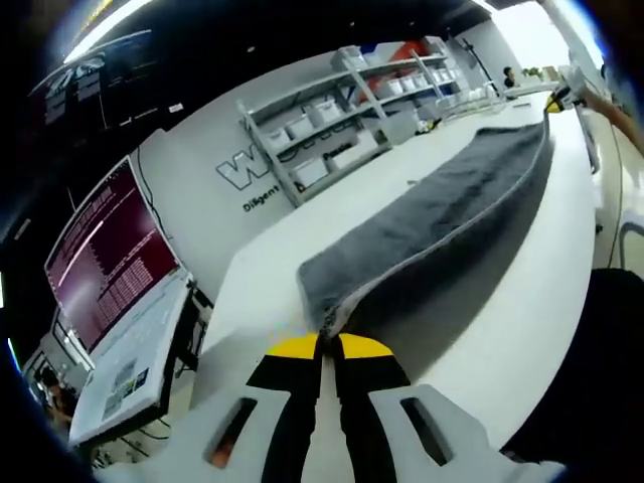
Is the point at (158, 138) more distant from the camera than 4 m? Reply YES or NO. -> NO
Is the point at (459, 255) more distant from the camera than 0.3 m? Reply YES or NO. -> NO
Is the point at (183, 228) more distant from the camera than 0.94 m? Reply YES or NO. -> YES
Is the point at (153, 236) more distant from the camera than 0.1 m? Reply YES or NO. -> YES
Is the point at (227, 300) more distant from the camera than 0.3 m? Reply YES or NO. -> YES
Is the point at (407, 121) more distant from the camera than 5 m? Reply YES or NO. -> NO
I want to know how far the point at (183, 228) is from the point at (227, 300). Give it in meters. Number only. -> 2.29
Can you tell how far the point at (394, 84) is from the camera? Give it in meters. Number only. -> 2.37
